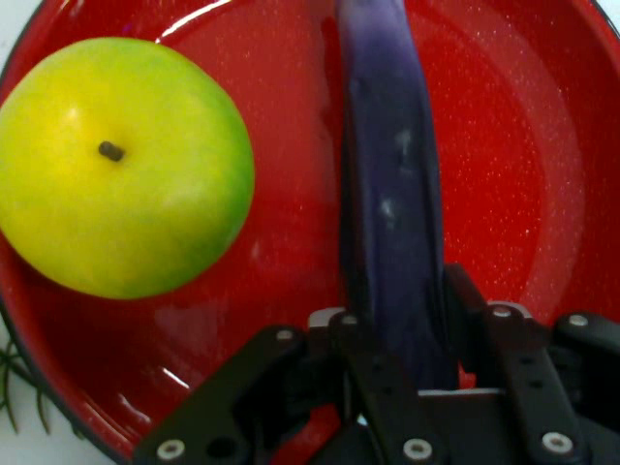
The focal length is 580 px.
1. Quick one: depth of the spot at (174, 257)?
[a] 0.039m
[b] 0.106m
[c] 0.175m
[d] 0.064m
[c]
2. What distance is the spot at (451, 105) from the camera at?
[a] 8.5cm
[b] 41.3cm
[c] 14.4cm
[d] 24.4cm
[d]
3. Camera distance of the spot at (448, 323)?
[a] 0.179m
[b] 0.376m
[a]
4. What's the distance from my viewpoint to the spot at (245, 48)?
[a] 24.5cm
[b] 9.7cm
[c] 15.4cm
[a]
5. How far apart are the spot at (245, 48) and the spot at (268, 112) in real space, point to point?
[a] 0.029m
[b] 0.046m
[a]
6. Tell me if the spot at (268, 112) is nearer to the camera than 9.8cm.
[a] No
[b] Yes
[a]
